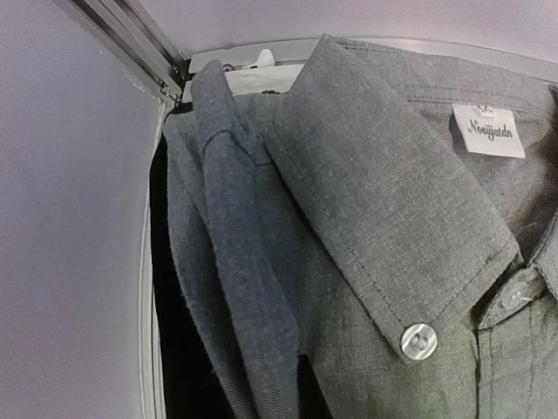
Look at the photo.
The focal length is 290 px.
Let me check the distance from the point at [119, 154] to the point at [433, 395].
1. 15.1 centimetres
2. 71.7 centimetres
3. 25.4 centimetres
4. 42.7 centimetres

3

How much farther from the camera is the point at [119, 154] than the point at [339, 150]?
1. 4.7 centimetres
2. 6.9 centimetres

2

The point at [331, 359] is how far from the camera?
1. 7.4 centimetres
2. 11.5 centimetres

2

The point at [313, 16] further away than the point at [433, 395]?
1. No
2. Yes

2

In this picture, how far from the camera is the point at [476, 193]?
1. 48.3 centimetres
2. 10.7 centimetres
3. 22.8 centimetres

2

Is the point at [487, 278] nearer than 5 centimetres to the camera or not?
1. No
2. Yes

1

